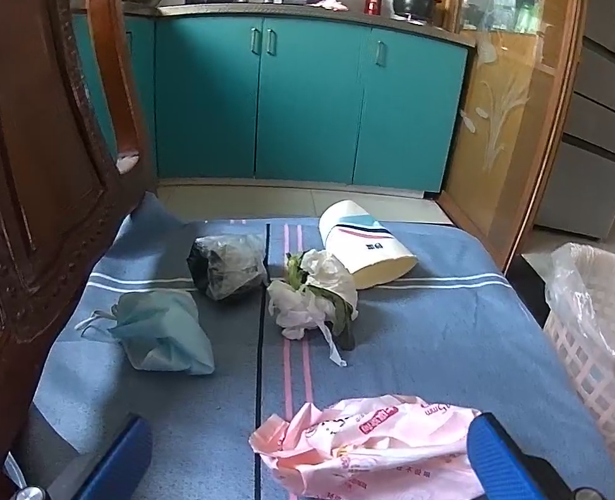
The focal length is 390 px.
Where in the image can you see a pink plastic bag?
(375, 459)

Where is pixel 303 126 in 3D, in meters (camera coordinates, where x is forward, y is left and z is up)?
(1.555, 0.018, 0.511)

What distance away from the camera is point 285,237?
0.427m

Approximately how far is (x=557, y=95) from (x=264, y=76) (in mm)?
1054

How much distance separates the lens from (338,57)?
1.414m

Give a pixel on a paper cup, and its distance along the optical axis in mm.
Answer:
(365,253), 356 mm

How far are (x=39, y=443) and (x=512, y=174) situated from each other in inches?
54.76

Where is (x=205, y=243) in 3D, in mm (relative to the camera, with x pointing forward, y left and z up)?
(326, 87, 7)

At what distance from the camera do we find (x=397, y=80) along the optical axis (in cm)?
147.2

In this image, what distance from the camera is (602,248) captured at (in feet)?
5.489

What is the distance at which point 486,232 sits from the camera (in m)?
1.365

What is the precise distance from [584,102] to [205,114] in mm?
1640

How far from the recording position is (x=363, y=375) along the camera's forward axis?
272mm

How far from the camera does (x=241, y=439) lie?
0.217 m

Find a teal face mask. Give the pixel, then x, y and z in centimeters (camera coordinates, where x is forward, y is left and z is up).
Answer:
[166, 332], at (23.8, 9.2, -5.2)

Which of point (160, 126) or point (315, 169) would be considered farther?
point (315, 169)

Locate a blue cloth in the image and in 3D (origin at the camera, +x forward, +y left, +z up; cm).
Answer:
(419, 358), at (28.9, -8.9, -8.3)

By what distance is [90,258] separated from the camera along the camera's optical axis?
0.851ft

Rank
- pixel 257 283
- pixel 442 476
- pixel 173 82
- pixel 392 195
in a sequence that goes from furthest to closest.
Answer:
pixel 392 195, pixel 173 82, pixel 257 283, pixel 442 476

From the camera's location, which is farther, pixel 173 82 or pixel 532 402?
pixel 173 82

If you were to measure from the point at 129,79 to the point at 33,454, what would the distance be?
1.200 feet

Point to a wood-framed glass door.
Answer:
(507, 79)
